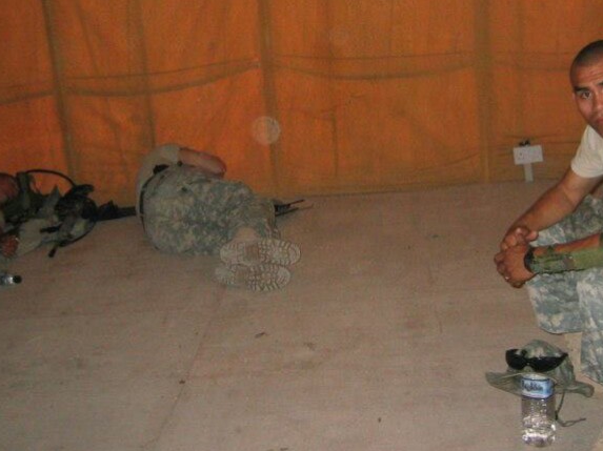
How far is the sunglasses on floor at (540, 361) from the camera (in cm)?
239.1
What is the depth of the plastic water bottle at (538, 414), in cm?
231.6
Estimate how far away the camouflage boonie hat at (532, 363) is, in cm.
246.1
